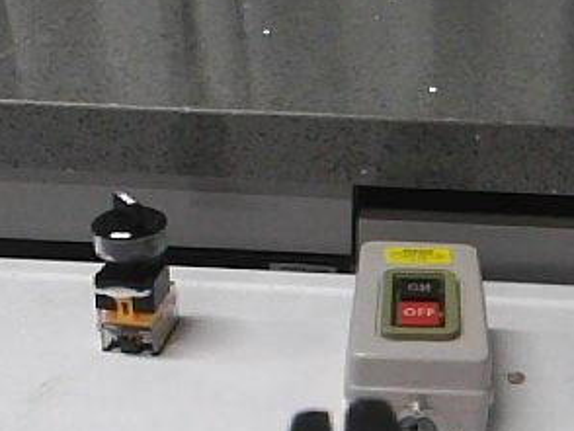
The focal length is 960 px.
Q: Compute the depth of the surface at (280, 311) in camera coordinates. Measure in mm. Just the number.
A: 504
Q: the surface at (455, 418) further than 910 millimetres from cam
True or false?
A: False.
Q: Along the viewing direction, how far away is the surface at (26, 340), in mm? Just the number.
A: 483
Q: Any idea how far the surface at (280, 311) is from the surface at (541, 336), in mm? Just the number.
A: 134
